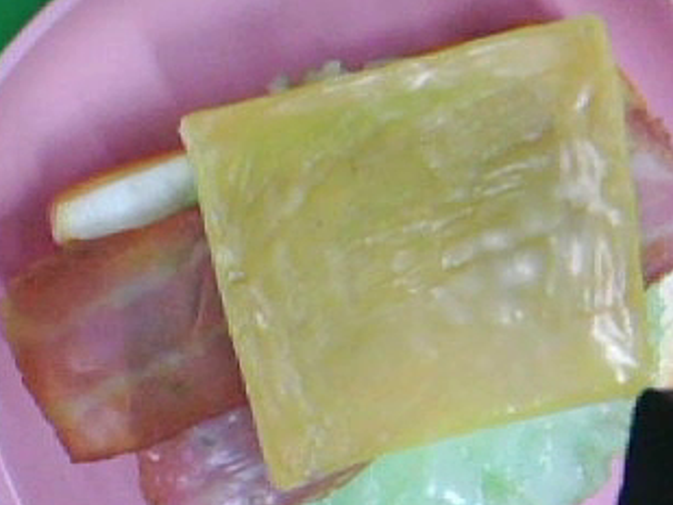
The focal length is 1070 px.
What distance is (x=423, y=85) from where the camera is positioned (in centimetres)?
22.3

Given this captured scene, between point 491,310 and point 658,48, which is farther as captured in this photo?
point 658,48

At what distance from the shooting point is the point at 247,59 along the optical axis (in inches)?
9.64

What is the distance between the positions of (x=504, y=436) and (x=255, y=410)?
0.194 feet

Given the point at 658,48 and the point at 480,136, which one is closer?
the point at 480,136

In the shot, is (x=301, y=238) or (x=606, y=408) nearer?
(x=301, y=238)

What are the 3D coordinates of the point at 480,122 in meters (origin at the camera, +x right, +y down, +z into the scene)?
(0.029, -0.027, 0.225)

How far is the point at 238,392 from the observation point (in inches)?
9.11

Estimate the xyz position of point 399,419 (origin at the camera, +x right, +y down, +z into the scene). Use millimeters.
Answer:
(13, 35, 232)

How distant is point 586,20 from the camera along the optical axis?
0.23 meters

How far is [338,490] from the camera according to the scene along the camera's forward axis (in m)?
0.24

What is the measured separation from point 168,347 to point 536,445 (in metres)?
0.09

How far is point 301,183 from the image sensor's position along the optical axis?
0.720ft

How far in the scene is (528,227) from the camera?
0.23 meters

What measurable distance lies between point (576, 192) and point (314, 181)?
0.05m

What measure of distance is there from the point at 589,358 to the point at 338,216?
0.202 feet

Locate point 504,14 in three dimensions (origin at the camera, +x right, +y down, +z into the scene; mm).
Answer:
(38, -55, 253)

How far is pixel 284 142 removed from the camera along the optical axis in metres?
0.22

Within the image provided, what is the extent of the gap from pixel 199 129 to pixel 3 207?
5.2cm

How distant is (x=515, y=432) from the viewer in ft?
0.82
